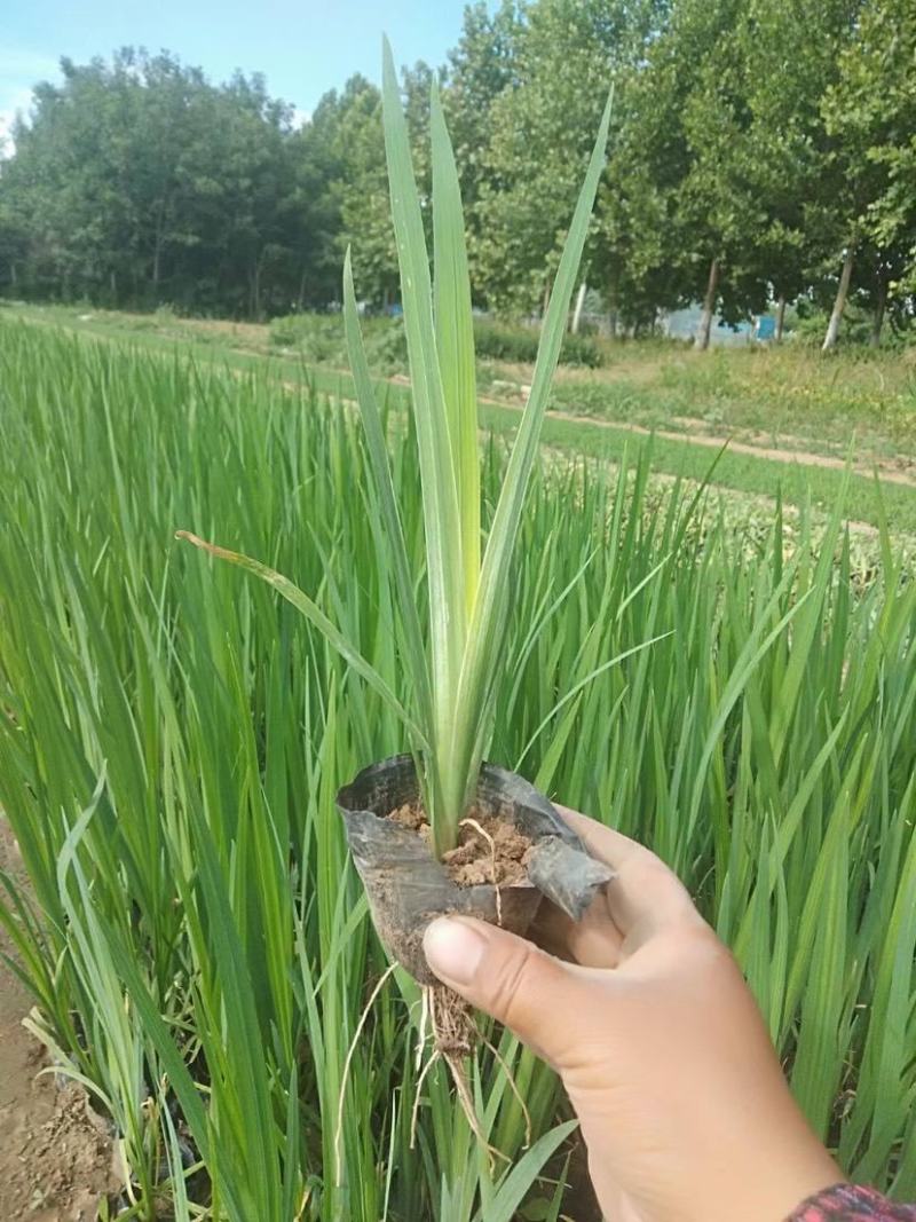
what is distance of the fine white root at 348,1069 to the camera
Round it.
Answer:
52 cm
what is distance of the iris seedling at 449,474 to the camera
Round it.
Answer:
49 cm
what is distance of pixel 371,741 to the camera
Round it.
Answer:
66 cm
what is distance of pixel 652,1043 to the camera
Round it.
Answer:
44 cm
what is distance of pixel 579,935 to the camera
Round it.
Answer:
53 cm
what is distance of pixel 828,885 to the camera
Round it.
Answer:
54 cm
